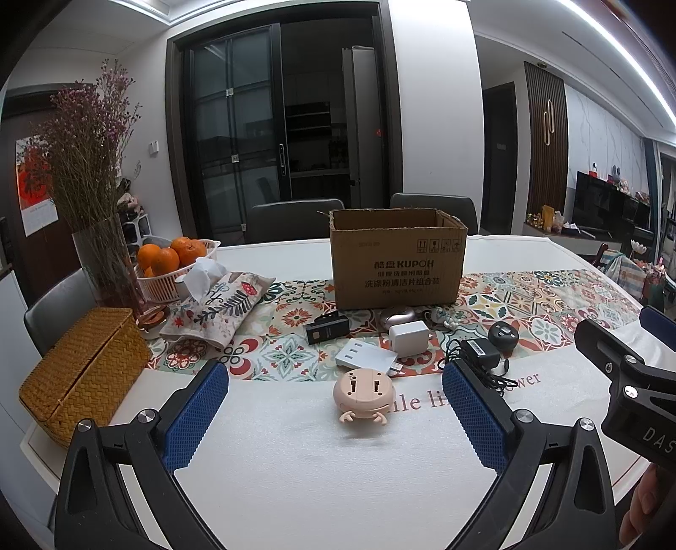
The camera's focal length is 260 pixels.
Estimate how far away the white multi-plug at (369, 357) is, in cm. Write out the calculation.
Physical size: about 7.6 cm
Opposite edges: (339, 350), (393, 364)
Size in pixels = sqrt((393 - 339)^2 + (364 - 350)^2) = 56 px
Distance = focal length * physical size / size in pixels = 260 * 7.6 / 56 = 35.3 cm
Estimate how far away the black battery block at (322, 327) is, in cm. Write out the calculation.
Physical size: about 6.8 cm
Opposite edges: (305, 332), (348, 321)
Size in pixels = sqrt((348 - 305)^2 + (332 - 321)^2) = 44 px
Distance = focal length * physical size / size in pixels = 260 * 6.8 / 44 = 40.2 cm
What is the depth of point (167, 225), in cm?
161.8
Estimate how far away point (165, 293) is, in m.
0.510
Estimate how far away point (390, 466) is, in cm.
21.5
